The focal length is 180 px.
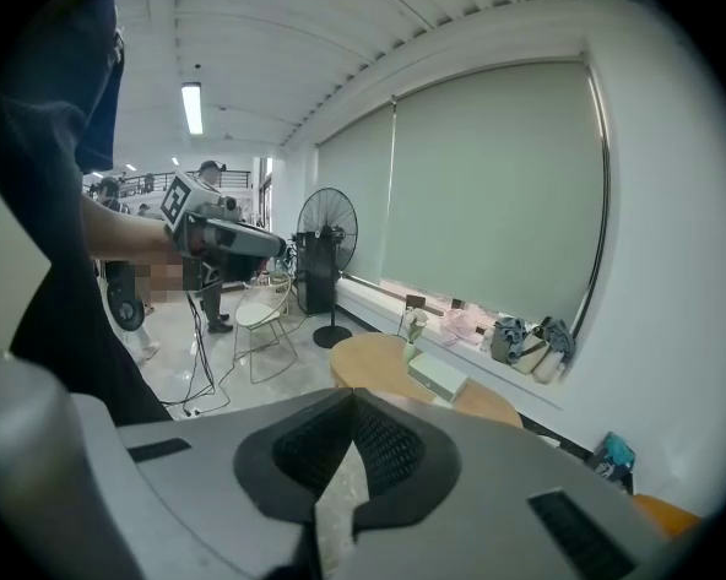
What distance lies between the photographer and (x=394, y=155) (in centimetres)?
176.7

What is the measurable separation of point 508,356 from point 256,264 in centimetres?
143.4

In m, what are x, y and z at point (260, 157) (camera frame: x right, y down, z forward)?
(-2.182, -2.893, 3.194)

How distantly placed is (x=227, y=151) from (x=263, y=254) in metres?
4.475

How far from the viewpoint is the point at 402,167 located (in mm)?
1728

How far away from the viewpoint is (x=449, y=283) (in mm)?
1594

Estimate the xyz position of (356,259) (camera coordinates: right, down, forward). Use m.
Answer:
(-0.093, -0.425, 2.527)

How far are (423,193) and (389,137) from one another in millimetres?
862

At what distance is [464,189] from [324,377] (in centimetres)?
196.5

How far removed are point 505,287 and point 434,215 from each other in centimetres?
87.6

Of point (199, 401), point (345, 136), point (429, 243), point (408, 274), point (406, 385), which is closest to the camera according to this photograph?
point (406, 385)

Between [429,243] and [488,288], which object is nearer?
[488,288]

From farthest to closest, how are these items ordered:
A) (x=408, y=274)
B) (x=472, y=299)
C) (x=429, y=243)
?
(x=408, y=274) → (x=429, y=243) → (x=472, y=299)

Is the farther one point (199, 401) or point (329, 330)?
point (329, 330)

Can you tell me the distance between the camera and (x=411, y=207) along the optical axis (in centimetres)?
174.9

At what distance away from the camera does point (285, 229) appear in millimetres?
3968

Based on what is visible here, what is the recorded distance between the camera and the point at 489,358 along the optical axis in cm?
113.8

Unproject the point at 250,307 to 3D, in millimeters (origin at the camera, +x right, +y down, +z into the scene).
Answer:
(-968, 143, 1434)

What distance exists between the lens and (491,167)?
3.711 feet

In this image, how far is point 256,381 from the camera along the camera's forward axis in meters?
1.259

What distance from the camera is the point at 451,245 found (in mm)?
1522

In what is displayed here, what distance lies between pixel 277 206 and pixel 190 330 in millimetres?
3498

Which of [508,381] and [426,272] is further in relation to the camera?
[426,272]
